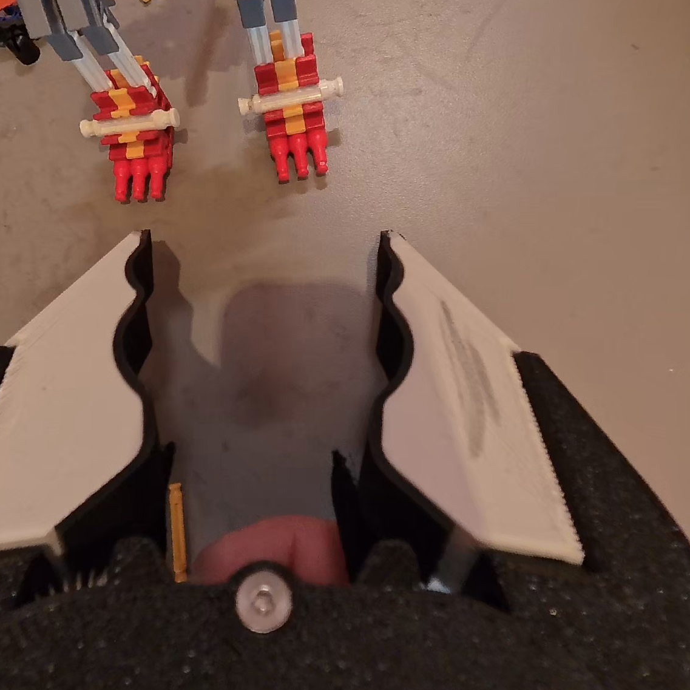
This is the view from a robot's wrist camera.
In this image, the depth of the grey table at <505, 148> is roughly 15.8 cm.
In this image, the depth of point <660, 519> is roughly 7.4 cm.
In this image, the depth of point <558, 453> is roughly 8.1 cm.
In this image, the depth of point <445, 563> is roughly 7.3 cm.
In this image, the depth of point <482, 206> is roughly 15.6 cm.
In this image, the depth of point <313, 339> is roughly 15.1 cm.
